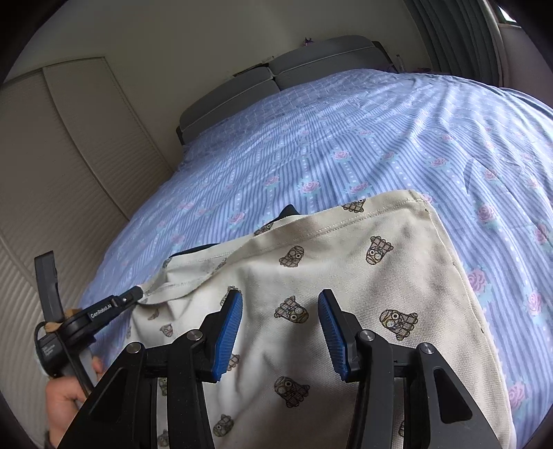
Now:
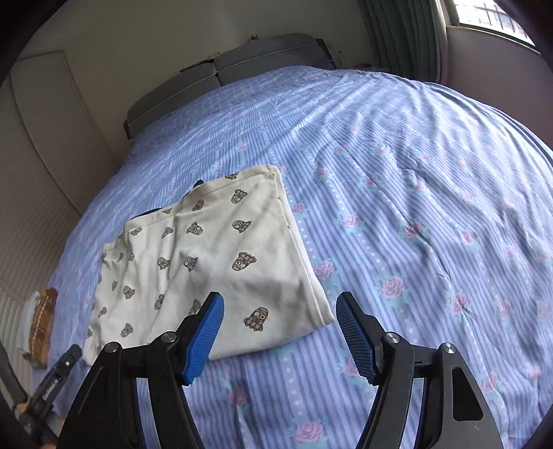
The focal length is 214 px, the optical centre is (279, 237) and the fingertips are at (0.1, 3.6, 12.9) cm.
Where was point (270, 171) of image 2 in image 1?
[418, 203]
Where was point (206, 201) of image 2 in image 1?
[309, 250]
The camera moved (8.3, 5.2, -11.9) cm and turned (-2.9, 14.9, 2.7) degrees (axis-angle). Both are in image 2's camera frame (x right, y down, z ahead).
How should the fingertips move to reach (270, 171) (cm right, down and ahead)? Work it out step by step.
Match in image 1: (418, 203)
Lens distortion: too large to triangulate
Depth ≈ 28.6 cm
Right of the camera ≈ -1.4 cm
Down from the camera ≈ -9.3 cm
From the fingertips = (right, down, depth) - fingertips = (-1.4, -9.3, 28.6) - (0.1, 3.6, 12.9) = (-1.5, -12.9, 15.7) cm
Between the fingers? no
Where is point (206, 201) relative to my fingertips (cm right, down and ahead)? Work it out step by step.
Match in image 1: (309, 250)
Lens distortion: too large to triangulate
Depth ≈ 28.3 cm
Right of the camera ≈ -10.3 cm
Down from the camera ≈ -5.1 cm
From the fingertips = (right, down, depth) - fingertips = (-10.3, -5.1, 28.3) - (0.1, 3.6, 12.9) = (-10.4, -8.7, 15.4) cm
Between the fingers? no
